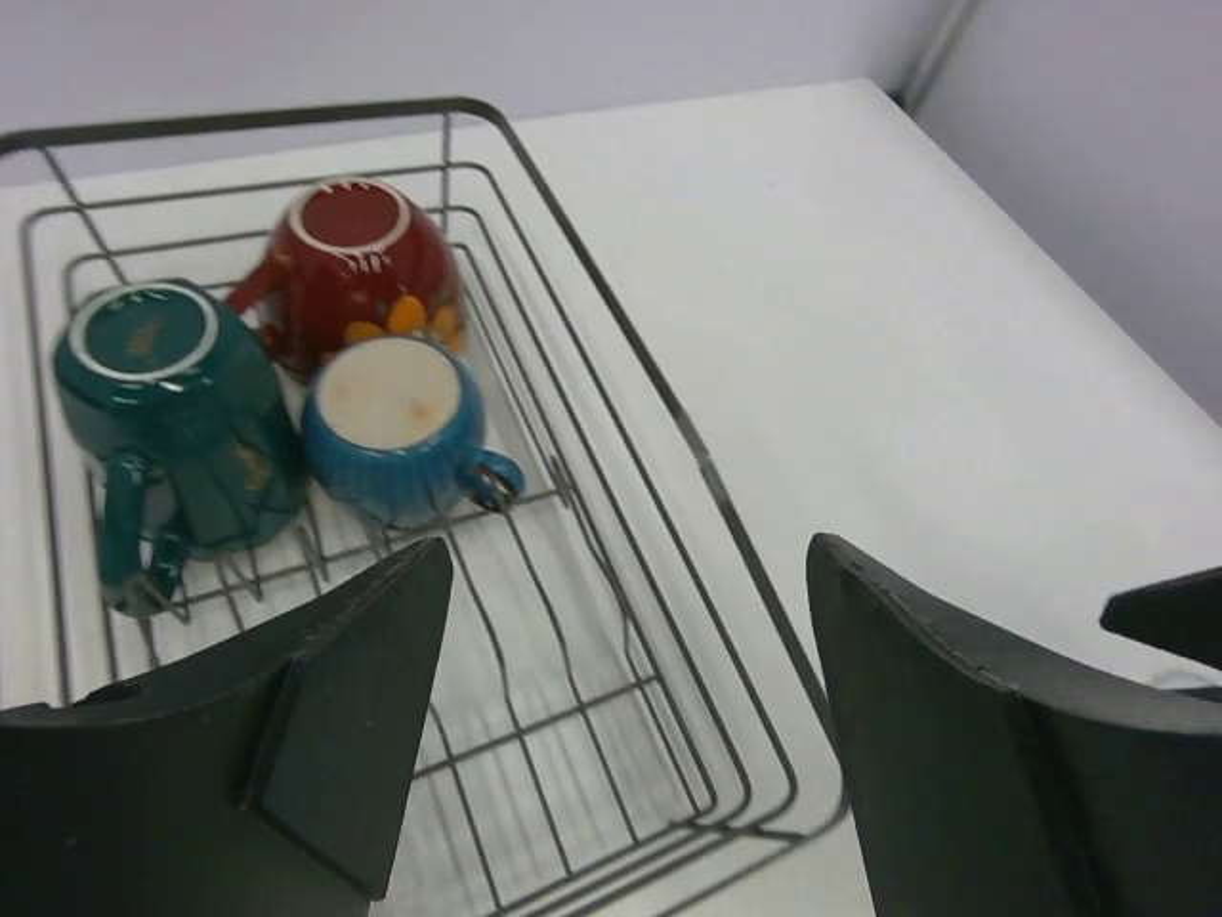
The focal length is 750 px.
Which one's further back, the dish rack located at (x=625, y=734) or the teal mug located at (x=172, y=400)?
the dish rack

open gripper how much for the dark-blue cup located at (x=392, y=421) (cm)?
about 8.1 cm

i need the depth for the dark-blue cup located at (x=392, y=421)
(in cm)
about 32.7 cm

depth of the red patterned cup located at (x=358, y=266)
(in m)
about 0.355 m

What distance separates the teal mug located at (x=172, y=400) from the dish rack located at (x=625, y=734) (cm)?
about 24.1 cm

